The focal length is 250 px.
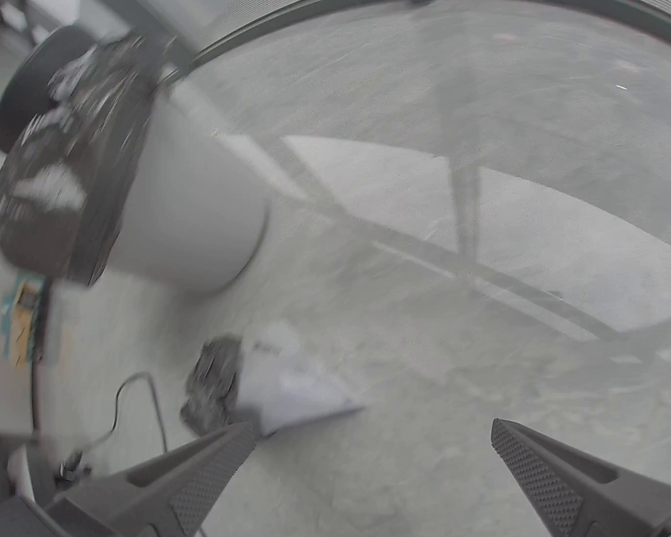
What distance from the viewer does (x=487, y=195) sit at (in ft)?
0.726

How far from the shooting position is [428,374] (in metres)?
0.192

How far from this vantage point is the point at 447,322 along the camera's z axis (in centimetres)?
20.0

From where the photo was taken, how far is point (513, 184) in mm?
211

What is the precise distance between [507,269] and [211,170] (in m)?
0.295

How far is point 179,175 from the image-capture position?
205 millimetres

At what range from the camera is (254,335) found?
0.953 feet

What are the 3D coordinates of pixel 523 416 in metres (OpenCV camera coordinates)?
(0.143, 0.112, 0.143)

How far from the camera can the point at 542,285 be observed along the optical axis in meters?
0.174

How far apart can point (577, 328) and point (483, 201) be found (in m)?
0.146

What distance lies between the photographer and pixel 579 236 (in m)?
0.165

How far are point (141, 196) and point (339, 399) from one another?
0.235m

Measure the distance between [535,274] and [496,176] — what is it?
108 millimetres

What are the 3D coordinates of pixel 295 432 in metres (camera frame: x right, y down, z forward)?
(-0.045, 0.165, 0.229)

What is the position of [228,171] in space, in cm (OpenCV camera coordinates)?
(-11.7, -10.6, 26.5)

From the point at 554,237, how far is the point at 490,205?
0.067m

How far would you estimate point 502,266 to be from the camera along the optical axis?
0.196 metres
